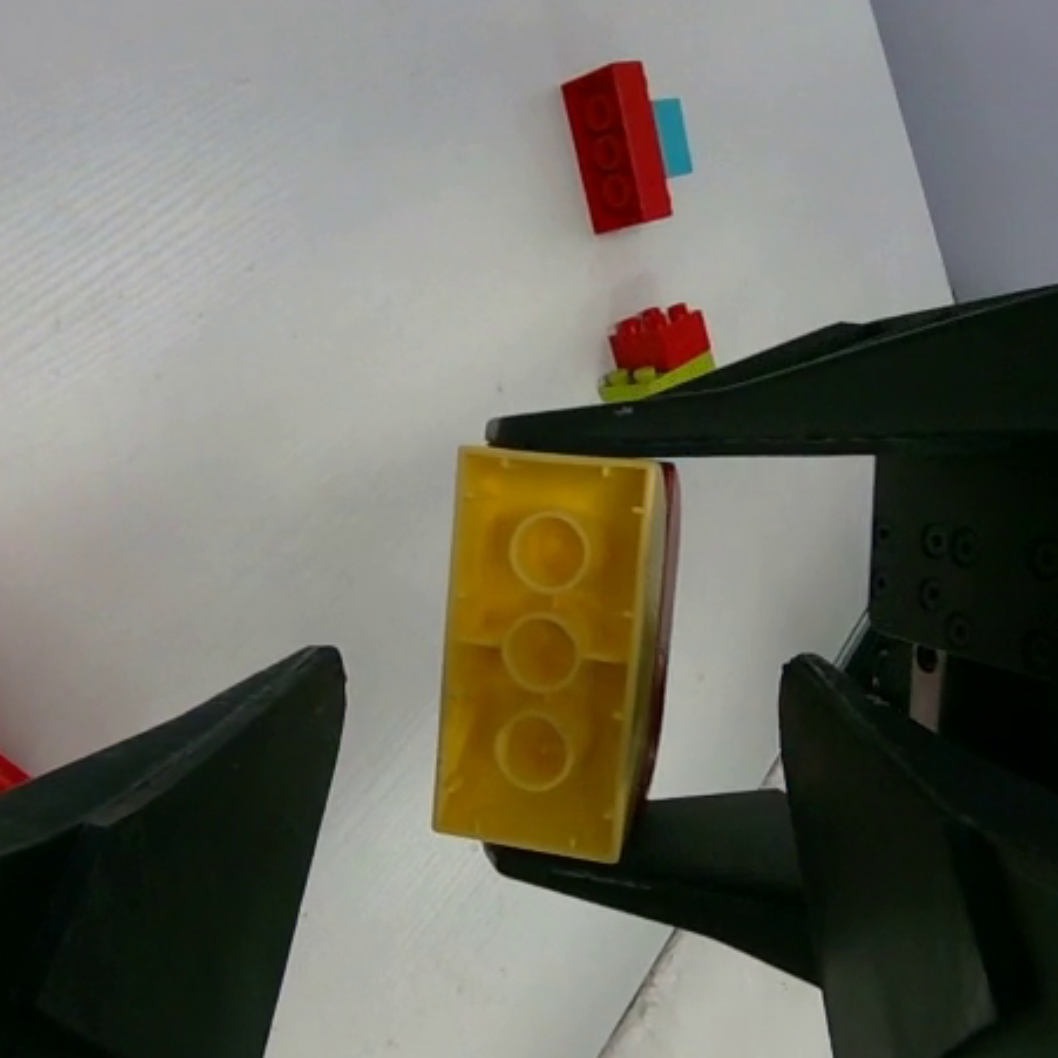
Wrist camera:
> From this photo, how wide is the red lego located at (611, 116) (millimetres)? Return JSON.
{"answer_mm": 35}
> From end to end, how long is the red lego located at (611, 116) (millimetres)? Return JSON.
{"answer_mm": 62}
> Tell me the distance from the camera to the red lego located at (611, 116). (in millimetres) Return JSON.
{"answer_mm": 377}
